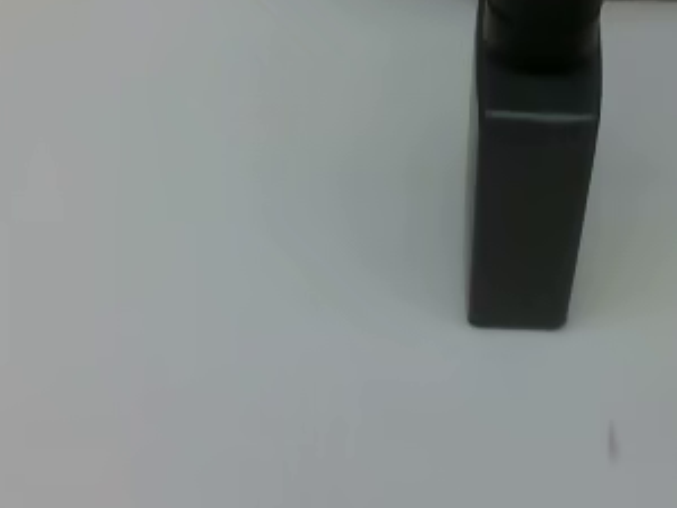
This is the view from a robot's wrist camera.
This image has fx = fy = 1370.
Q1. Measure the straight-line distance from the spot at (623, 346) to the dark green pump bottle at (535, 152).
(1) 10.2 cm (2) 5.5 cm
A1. (1) 10.2 cm

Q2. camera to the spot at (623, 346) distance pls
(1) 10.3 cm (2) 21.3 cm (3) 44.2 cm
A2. (3) 44.2 cm

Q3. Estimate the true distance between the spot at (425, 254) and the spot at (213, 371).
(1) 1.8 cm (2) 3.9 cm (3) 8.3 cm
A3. (3) 8.3 cm

